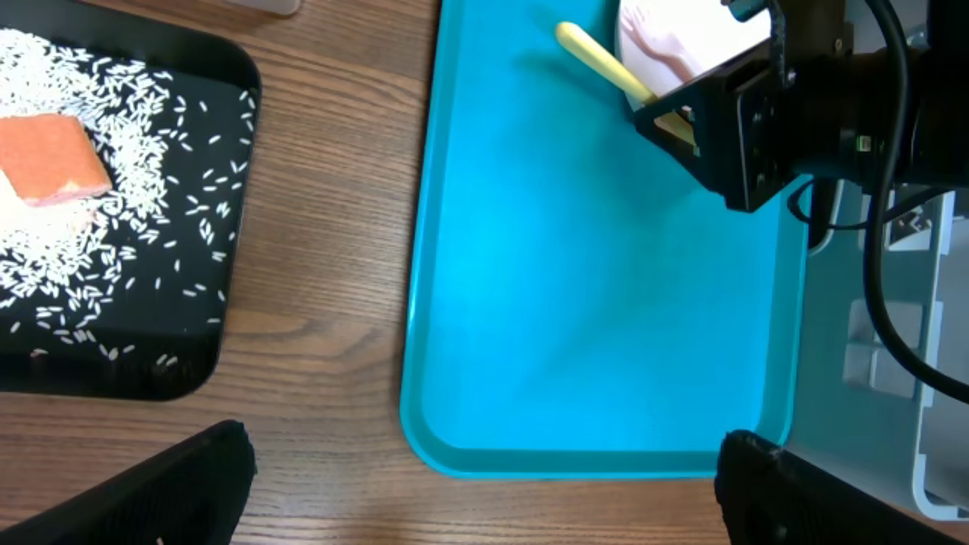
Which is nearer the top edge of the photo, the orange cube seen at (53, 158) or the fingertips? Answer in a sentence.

The orange cube seen at (53, 158) is closer to the top edge than the fingertips.

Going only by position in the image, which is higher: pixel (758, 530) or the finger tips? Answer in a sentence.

The finger tips are higher in the image.

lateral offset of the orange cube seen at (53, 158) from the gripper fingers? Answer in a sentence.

With respect to the gripper tips, the lateral displacement of the orange cube seen at (53, 158) is 21.4 centimeters left.

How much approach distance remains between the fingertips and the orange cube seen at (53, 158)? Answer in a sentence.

To be level with the orange cube seen at (53, 158), the gripper must still advance 17.0 centimeters.

